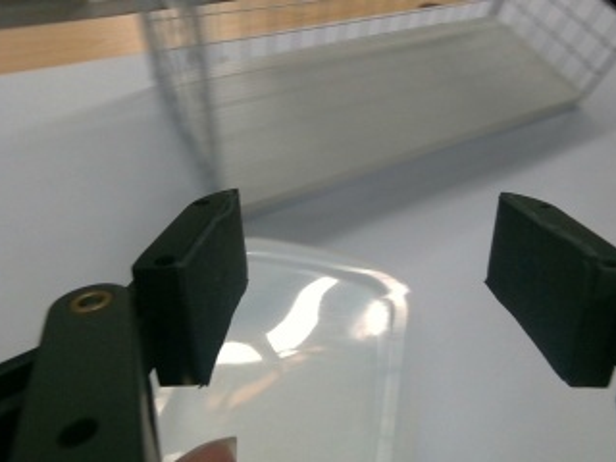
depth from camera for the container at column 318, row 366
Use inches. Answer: ~9.7in
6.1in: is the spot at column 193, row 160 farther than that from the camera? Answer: yes
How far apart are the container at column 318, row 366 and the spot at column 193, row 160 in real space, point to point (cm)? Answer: ~17.8cm
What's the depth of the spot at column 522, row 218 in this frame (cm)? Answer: ~9.1cm
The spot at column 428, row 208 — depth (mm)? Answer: ~327mm
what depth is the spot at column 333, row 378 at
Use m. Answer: ~0.244m
